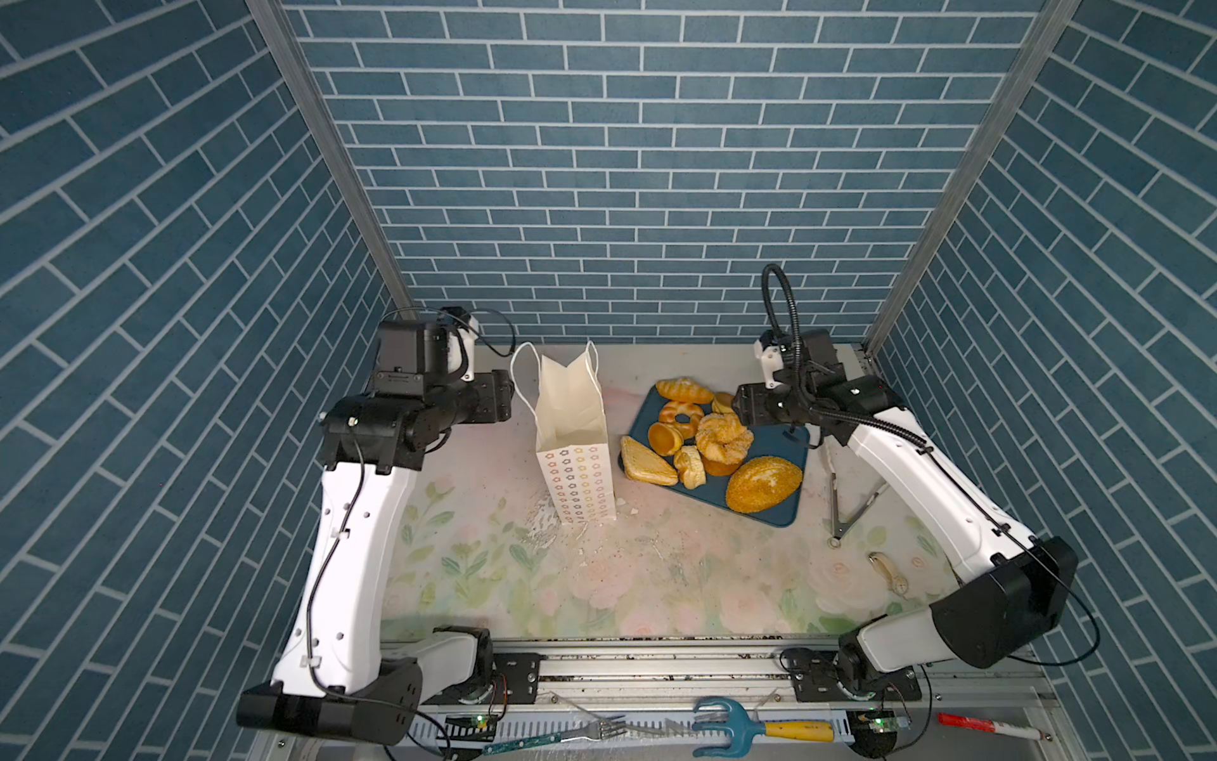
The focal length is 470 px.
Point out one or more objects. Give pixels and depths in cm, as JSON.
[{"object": "small wooden piece", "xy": [896, 583], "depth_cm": 83.4}, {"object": "dark teal tray", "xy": [793, 448], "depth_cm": 103.3}]
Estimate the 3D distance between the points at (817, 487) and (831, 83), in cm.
75.8
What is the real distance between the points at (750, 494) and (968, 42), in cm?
85.4
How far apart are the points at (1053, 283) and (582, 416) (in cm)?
84.4
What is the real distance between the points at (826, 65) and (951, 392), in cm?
67.5
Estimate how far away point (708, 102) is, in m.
0.829
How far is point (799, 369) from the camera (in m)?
0.599
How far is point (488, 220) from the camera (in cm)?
101.0
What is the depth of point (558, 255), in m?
1.079
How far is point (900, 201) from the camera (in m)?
0.976
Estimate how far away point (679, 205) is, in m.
0.981
